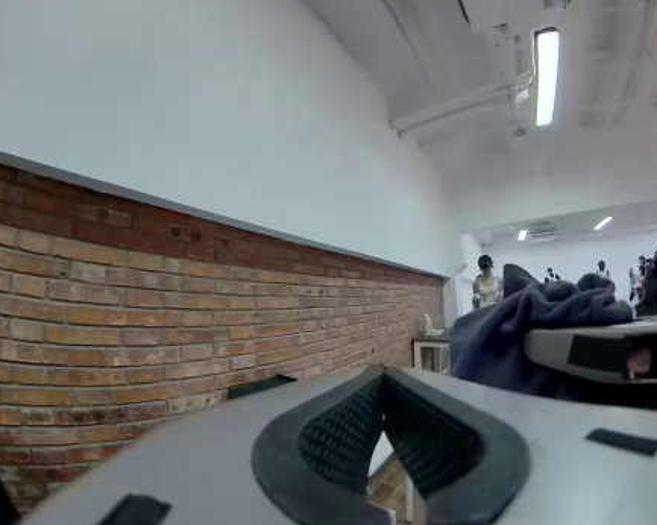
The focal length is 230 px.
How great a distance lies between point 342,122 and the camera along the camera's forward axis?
4.463ft

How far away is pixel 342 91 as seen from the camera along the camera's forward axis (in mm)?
1384

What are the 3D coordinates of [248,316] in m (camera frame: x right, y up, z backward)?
(-0.337, -0.222, -0.957)

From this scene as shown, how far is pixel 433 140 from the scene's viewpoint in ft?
8.07

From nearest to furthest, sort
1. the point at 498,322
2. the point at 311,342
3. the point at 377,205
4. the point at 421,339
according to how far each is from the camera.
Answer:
1. the point at 498,322
2. the point at 311,342
3. the point at 377,205
4. the point at 421,339

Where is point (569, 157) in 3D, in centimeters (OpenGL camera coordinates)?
(318.1, 146.6, -183.9)

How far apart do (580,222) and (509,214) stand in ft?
12.29

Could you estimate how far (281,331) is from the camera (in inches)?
41.76

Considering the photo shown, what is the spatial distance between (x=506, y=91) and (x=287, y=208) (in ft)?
6.66

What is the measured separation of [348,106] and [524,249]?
21.083 feet

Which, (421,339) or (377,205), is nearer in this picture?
(377,205)

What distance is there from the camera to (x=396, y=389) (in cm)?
9.2

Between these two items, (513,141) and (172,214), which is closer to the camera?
(172,214)

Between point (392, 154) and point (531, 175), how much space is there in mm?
2250

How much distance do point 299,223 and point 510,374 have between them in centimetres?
99.1

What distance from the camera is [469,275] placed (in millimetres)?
3443

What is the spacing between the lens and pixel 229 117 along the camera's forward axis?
2.641ft

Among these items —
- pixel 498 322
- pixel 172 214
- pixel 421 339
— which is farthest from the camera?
pixel 421 339

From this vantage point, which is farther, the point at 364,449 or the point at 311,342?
the point at 311,342

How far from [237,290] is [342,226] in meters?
0.63

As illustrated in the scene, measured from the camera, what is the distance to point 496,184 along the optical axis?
2.59 metres

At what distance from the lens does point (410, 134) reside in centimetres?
203.7

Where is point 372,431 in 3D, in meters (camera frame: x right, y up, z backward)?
(0.017, -0.080, -0.093)
